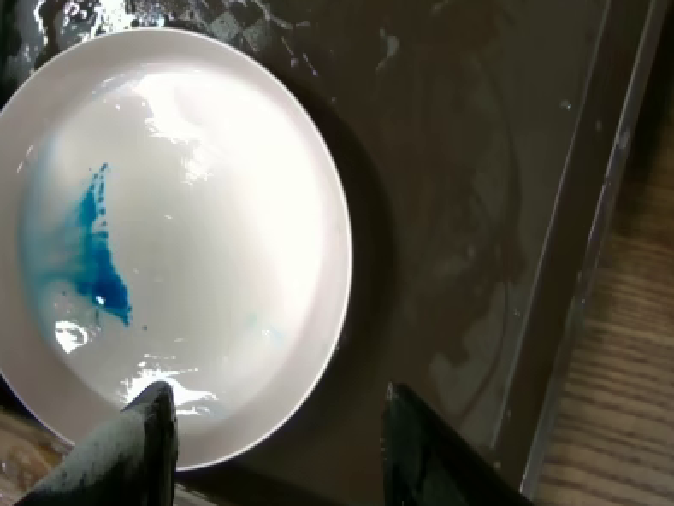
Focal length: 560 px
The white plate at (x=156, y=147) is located 6.8 inches from the end effector's fingertips.
